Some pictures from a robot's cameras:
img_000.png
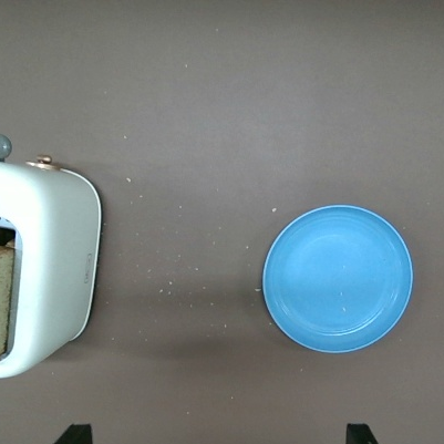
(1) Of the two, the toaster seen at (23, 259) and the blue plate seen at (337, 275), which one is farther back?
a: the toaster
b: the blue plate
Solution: b
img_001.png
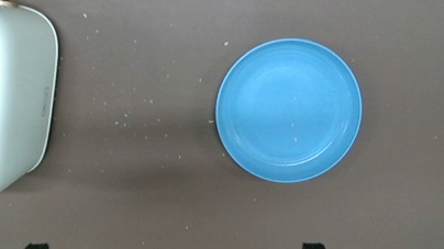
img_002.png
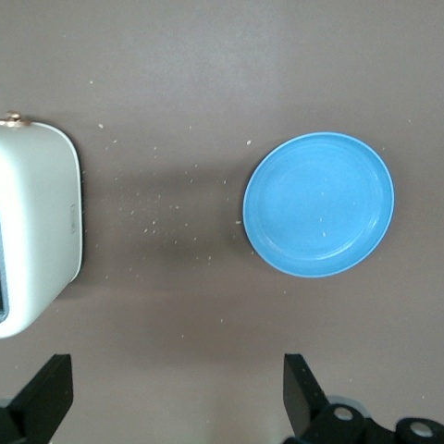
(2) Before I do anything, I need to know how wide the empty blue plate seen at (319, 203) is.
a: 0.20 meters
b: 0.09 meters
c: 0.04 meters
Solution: a
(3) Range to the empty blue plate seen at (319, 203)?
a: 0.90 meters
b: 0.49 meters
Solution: b
